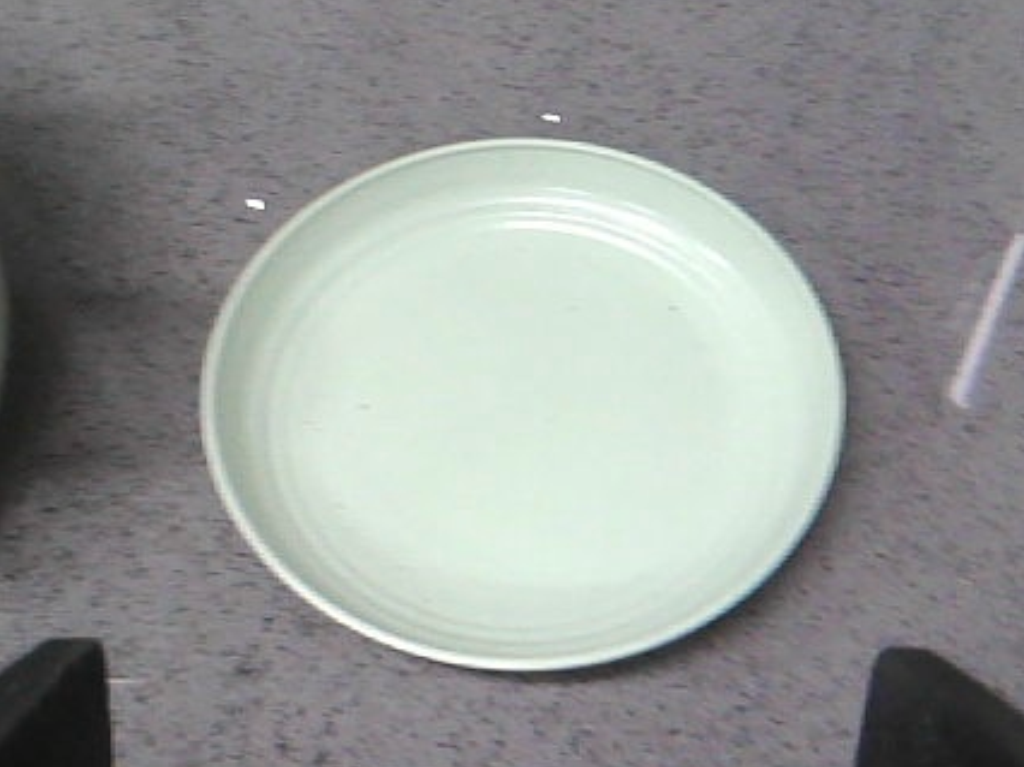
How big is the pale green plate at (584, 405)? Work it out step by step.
Physical size ≈ 19.3 cm
Edge pixels: (203, 405), (842, 405)
Apparent size = 842 - 203 = 639 px
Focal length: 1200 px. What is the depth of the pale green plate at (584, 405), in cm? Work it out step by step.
Distance = focal length * physical size / apparent size = 1200 * 19.3 / 639 = 36.2 cm
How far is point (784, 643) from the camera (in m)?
0.350
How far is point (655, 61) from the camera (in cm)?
48.3
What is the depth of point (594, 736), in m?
0.336
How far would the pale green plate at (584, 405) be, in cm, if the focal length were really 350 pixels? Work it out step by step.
Distance = focal length * physical size / apparent size = 350 * 19.3 / 639 = 10.6 cm
